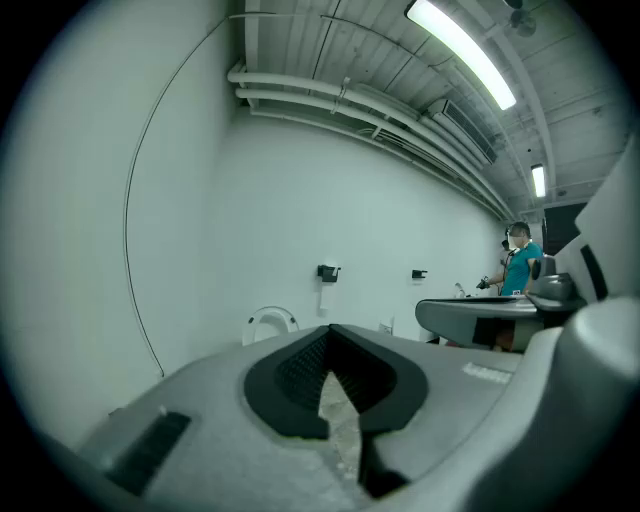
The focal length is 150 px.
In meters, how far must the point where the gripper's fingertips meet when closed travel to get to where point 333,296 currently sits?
1.239

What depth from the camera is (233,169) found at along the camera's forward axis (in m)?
1.101

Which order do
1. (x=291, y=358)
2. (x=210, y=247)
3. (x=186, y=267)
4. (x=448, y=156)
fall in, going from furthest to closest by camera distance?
1. (x=448, y=156)
2. (x=210, y=247)
3. (x=186, y=267)
4. (x=291, y=358)

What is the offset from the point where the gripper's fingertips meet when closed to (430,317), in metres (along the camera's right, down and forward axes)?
(0.089, 0.003, 0.003)

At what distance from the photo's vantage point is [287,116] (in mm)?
1158

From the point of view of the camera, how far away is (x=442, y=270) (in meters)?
1.781

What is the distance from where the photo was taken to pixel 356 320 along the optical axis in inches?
55.14

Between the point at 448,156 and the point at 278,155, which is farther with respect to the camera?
the point at 448,156

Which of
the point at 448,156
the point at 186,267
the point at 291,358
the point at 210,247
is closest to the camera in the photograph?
the point at 291,358

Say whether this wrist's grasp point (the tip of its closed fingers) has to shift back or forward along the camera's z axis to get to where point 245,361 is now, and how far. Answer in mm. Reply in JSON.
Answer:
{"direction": "back", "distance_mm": 49}

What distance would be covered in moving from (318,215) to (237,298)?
3.234 feet

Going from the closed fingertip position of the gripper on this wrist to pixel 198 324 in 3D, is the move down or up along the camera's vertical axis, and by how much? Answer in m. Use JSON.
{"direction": "down", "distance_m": 0.537}

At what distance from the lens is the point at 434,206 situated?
1748 mm

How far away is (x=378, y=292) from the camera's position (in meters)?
1.472

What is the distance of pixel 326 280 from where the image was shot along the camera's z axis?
123.1cm

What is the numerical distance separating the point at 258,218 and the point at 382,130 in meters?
1.563

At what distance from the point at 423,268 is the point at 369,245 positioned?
2.807ft

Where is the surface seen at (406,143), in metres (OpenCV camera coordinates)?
(0.984, -1.313, 1.404)

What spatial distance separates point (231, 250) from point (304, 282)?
660 mm

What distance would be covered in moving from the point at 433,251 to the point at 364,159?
1.430 meters

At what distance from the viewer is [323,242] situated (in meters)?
1.319

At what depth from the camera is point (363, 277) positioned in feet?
4.674

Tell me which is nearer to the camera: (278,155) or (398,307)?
(278,155)

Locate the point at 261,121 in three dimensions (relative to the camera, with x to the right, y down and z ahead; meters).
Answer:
(-0.610, -1.336, 1.156)

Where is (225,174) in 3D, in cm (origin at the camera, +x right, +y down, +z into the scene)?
(-83.8, -69.6, 108.3)

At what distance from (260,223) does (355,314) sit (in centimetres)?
120.1

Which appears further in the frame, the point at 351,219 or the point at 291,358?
the point at 351,219
